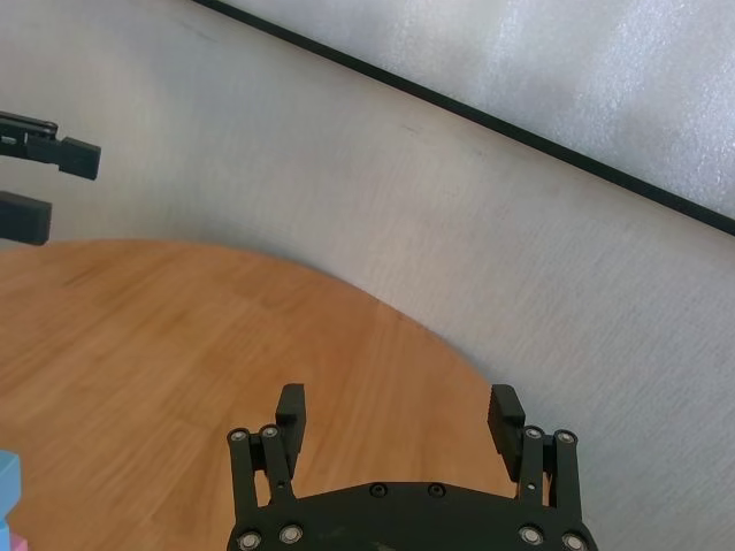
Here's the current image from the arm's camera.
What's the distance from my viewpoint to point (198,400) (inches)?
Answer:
13.8 inches
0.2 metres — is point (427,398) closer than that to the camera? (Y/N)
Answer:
N
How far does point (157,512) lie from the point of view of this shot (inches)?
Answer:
10.7 inches
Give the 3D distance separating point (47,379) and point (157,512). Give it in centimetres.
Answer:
13.4 centimetres
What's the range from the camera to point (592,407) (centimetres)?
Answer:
49.2 centimetres
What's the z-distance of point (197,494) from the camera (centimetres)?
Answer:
29.0 centimetres
